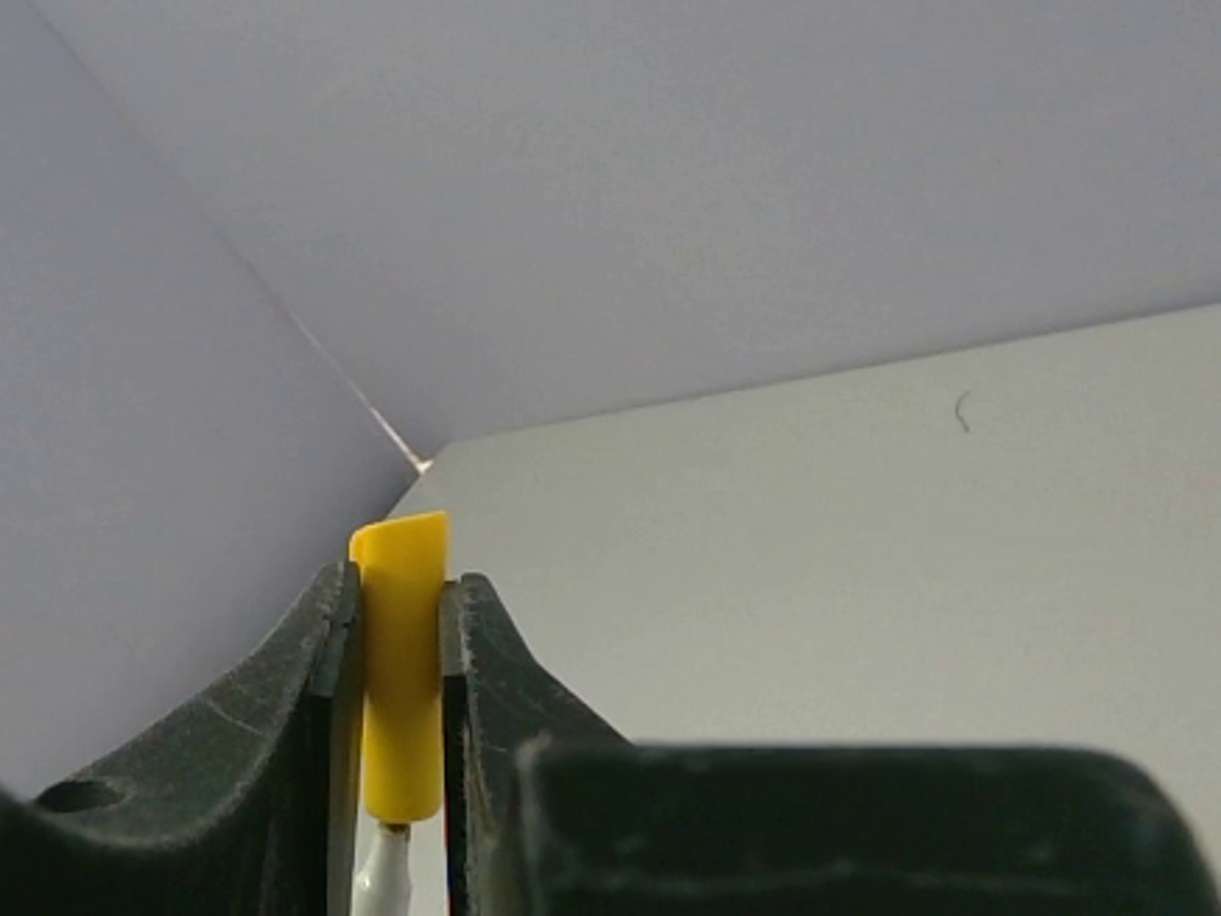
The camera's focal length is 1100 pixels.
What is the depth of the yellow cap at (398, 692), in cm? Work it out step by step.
Real size: about 4.0 cm
Edges: (398, 520), (398, 822)
Size in pixels = 822 - 520 = 302 px
Distance from the camera = focal length * real size / size in pixels = 1100 * 4.0 / 302 = 14.6 cm
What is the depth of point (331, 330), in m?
0.93
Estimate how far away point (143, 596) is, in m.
0.83
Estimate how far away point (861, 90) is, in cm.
53.8
